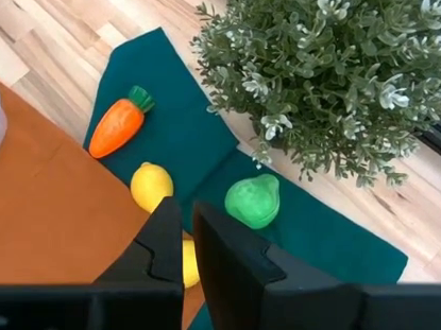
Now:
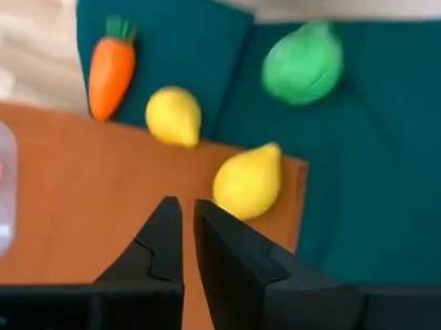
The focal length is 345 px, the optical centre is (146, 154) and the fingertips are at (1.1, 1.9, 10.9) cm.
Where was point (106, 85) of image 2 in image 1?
[111, 135]
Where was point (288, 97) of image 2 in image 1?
[240, 220]
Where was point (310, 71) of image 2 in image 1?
[259, 212]
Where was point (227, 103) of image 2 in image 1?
[193, 197]
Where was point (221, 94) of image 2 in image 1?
[191, 190]
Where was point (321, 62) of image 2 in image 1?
[267, 209]
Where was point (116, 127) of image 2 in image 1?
[101, 168]
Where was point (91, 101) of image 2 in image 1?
[93, 139]
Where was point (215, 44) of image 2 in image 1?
[204, 149]
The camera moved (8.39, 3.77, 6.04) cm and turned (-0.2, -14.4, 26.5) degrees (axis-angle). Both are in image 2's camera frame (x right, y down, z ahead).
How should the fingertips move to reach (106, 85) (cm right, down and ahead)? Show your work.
Same point in image 1: (111, 135)
Lens distortion: small
With the camera's turn undone = (111, 135) rotated by (0.2, 14.4, -26.5) degrees = (190, 132)
Parallax in x = 190 - 106 = 84 px
Pixels from centre = 190 - 146 = 44 px
Depth = (focal length * move right - pixels from centre * move ahead) / parallax = (345 * 8.39 - 44 * 6.04) / 84 = (2894.55 - 265.76) / 84 = 2628.79 / 84 = 31.3 cm
Right of the camera = (x - centre x) * depth / focal length = (106 - 146) * 31.3 / 345 = -3.6 cm
Down from the camera = (y - centre y) * depth / focal length = (85 - 154) * 31.3 / 345 = -6.3 cm
Offset = (right, down, depth) - fingertips = (-3.6, -6.3, 31.3) - (1.1, 1.9, 10.9) = (-4.7, -8.2, 20.4) cm
Would closing now pinch that exact spot? no
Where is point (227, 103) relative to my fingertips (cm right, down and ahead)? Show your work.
Same point in image 1: (193, 197)
Lens distortion: small
With the camera's turn undone = (193, 197) rotated by (0.2, 14.4, -26.5) degrees = (299, 151)
Parallax in x = 299 - 227 = 72 px
Pixels from centre = 299 - 146 = 153 px
Depth = (focal length * move right - pixels from centre * move ahead) / parallax = (345 * 8.39 - 153 * 6.04) / 72 = (2894.55 - 924.12) / 72 = 1970.43 / 72 = 27.4 cm
Right of the camera = (x - centre x) * depth / focal length = (227 - 146) * 27.4 / 345 = 6.4 cm
Down from the camera = (y - centre y) * depth / focal length = (103 - 154) * 27.4 / 345 = -4.1 cm
Offset = (right, down, depth) - fingertips = (6.4, -4.1, 27.4) - (1.1, 1.9, 10.9) = (5.3, -6.0, 16.5) cm
Would closing now pinch that exact spot? no
